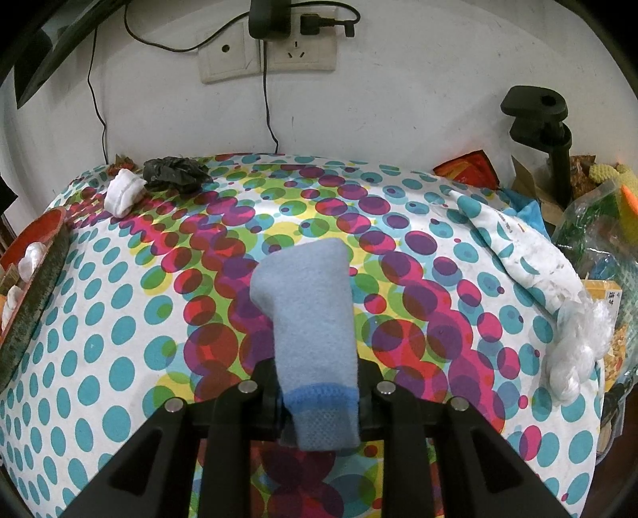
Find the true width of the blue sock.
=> 2.9 centimeters
